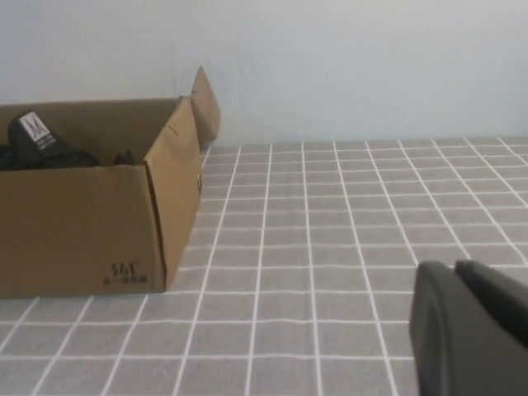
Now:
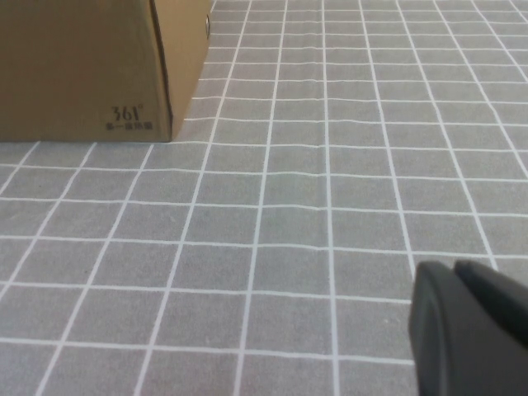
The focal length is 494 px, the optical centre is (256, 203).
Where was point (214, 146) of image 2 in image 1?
[205, 295]
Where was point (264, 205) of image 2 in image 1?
[254, 354]
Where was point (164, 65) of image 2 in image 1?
[160, 224]
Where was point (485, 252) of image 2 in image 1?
out of view
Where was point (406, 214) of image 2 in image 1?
[391, 360]
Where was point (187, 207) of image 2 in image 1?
[180, 360]
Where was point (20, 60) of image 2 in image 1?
[28, 225]
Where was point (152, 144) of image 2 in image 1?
[146, 295]
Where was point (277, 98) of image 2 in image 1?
[264, 245]
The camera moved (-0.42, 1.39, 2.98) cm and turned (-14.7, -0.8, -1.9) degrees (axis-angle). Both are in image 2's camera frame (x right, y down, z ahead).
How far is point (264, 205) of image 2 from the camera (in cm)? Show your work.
Same point in image 1: (254, 354)
Lens distortion: small
Corrected for the turn = (254, 354) rotated by (14.7, 0.8, 1.9) degrees = (258, 223)
Parallax in y = 223 - 205 = 18 px
Pixels from centre = 223 - 203 = 20 px
Depth = (focal length · move down - pixels from centre · move ahead) / parallax = (494 · 1.39 - 20 · 2.98) / 18 = (686.66 - 59.6) / 18 = 627.06 / 18 = 34.8 cm
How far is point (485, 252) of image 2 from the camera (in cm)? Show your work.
Same point in image 1: out of view, so can't triangulate
Depth by eye ≈ 31.0 cm
